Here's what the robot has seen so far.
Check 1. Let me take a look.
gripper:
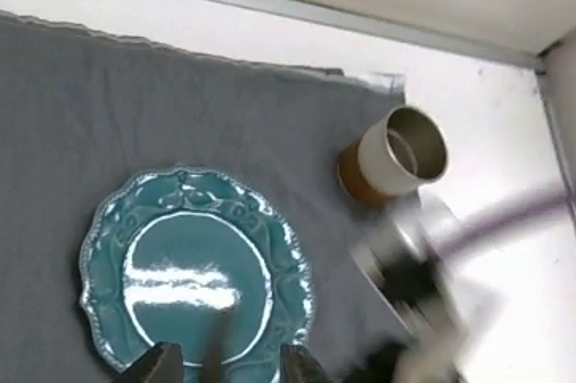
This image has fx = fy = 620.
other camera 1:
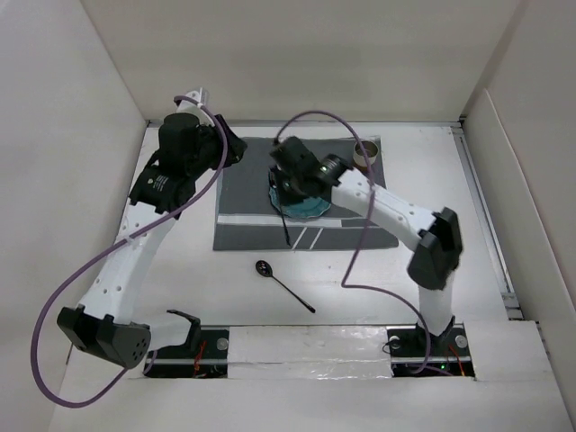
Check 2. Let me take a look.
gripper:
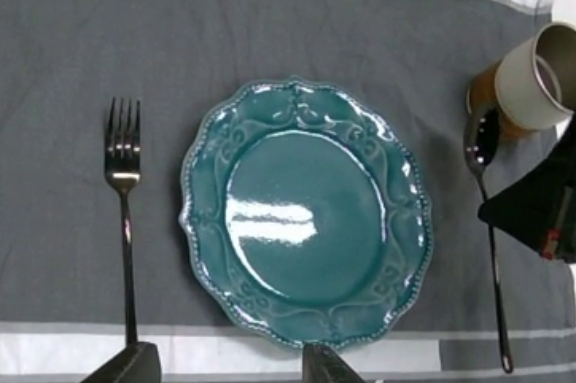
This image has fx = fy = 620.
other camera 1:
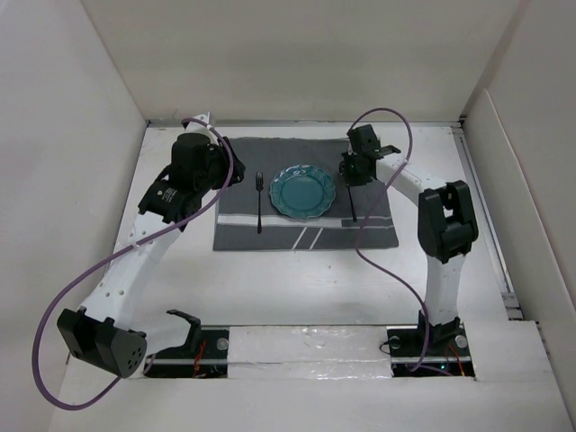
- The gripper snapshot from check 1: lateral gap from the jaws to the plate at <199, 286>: Left 3.6 cm
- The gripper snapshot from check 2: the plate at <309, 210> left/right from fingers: Right 5.0 cm
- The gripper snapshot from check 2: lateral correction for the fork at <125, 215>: Left
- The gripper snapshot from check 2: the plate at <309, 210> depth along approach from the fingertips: 25.7 cm
